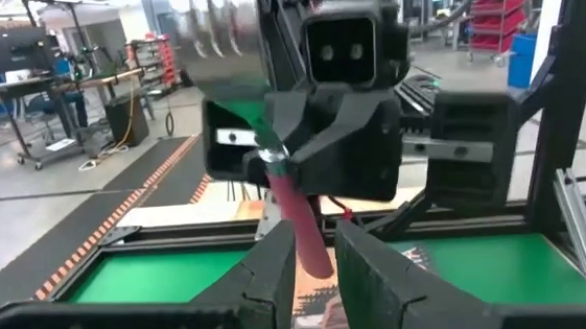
[request] Find the depth of the surface at [577, 99]. No need to be exact.
[reply] 44 centimeters
[request] Can you tell how far the surface at [538, 232] is from the camera? No need to be exact.
[reply] 51 centimeters
[request] What's the distance from my viewpoint to the surface at [289, 250]? No need to be exact.
[reply] 8 centimeters
[request] Based on this photo, what's the distance between the surface at [157, 42] and the surface at [310, 172]? No need to be exact.
[reply] 584 centimeters
[request] What depth would a depth sensor at the camera report for the surface at [14, 226]? No need to be exact.
[reply] 256 centimeters
[request] For this image, determine the depth of the surface at [331, 33]. No need to be exact.
[reply] 20 centimeters
[request] Distance of the surface at [157, 42] from the lens? No need to be exact.
[reply] 525 centimeters
